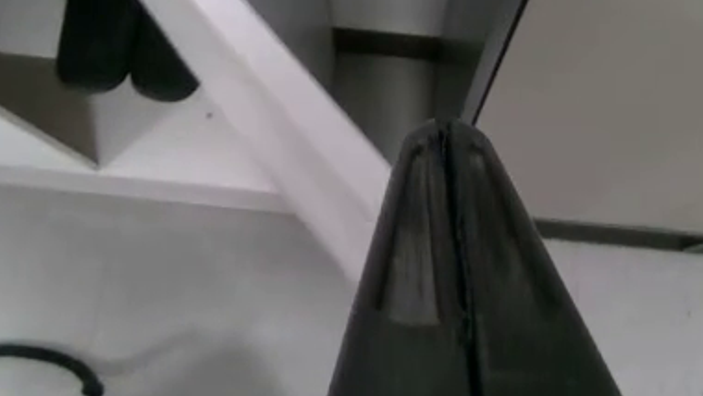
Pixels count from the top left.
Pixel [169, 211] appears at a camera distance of 103.2cm.
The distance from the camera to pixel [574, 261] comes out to 101.1cm.
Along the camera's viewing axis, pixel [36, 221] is 103.8cm out.
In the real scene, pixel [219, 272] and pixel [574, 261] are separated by 59.6cm, point to point.
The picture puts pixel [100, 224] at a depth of 103.4cm.
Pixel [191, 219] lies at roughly 102.7cm from the camera.
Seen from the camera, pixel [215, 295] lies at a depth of 101.2cm.
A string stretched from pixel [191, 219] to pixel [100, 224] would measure 14.9cm.
